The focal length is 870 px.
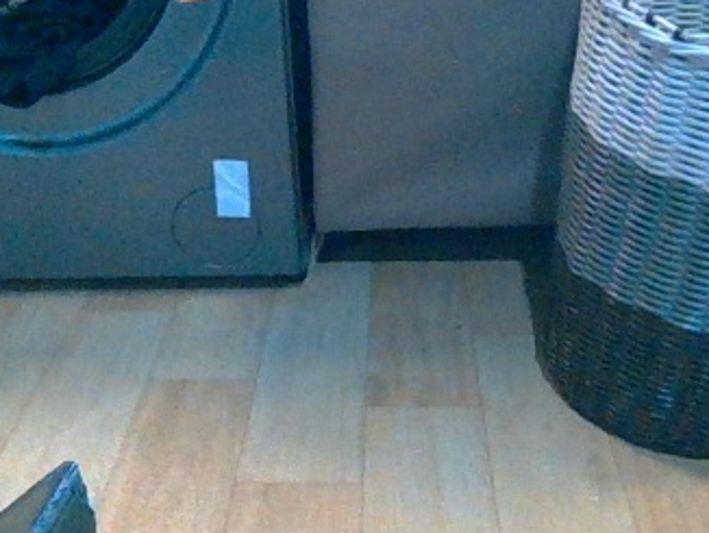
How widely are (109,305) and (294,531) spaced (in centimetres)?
45.4

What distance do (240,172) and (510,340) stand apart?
38.5 centimetres

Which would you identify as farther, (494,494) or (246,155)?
(246,155)

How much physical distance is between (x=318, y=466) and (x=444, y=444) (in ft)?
0.436

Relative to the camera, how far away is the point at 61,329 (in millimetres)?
1084

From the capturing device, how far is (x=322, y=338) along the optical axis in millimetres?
1060

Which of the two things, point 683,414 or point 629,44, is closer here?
point 629,44

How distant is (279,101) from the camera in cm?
100.7

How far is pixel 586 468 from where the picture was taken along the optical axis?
86.7 centimetres

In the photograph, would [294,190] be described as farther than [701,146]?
Yes

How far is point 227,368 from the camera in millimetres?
1012

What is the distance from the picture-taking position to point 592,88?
0.752 m

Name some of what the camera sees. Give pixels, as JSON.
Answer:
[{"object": "machine", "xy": [53, 186]}]

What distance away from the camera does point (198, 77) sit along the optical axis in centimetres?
99.6

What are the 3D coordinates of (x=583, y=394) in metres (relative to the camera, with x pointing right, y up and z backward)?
(0.243, -0.136, -0.913)

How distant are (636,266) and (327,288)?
459 millimetres

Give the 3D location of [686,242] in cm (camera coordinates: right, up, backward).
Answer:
(29.2, 2.1, -76.0)

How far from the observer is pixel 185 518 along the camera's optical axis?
2.694 feet
